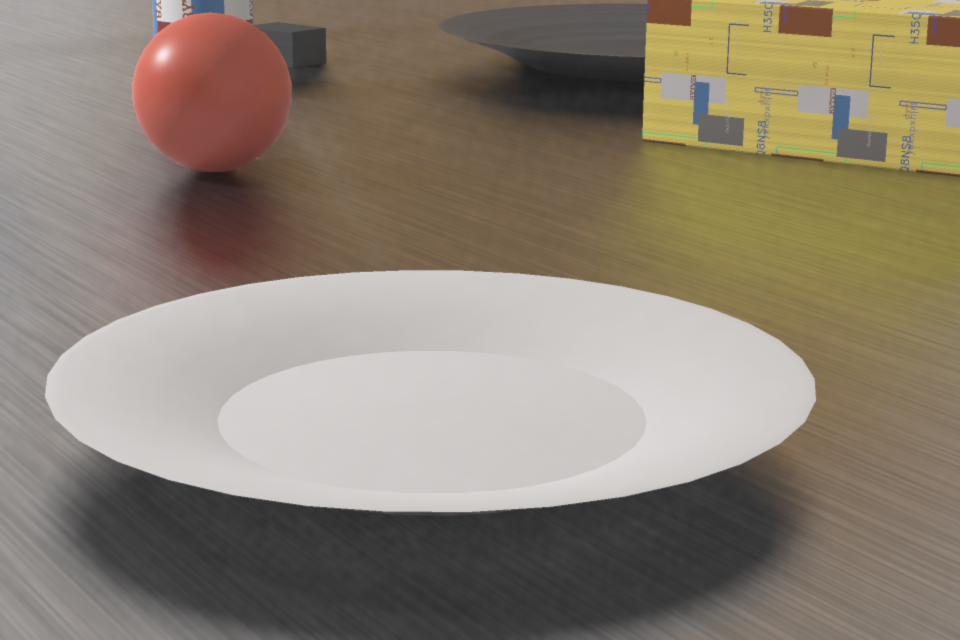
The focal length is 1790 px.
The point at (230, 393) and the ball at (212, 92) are 28.1 cm apart.
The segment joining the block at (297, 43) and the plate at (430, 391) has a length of 61.2 cm.
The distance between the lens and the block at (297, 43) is 105.1 cm.
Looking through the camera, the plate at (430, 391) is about 47.4 cm away.
